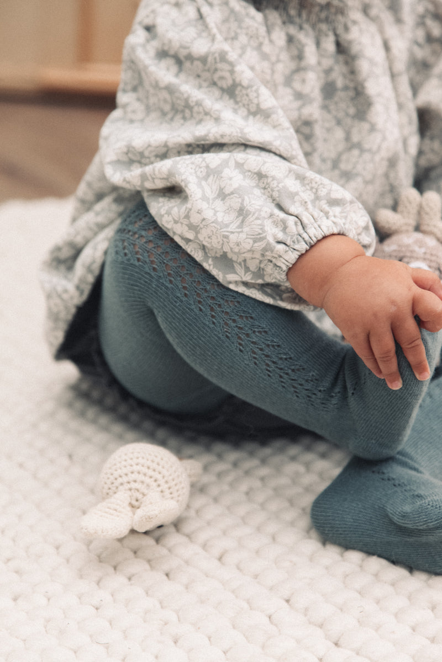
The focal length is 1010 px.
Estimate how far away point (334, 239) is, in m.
0.602
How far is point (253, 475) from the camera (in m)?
0.715
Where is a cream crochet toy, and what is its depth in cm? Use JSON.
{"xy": [140, 490], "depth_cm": 63.9}
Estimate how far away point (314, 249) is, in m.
0.602
